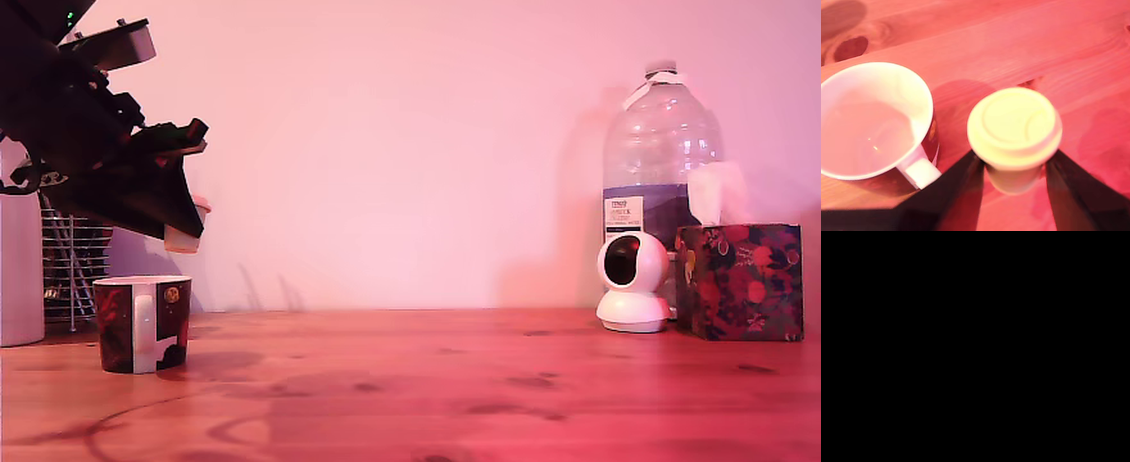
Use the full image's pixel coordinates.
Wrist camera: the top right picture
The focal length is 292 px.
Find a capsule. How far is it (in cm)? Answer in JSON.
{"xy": [1015, 127], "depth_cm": 9.6}
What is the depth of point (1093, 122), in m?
0.27
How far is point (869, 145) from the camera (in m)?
0.24
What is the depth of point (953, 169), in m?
0.11
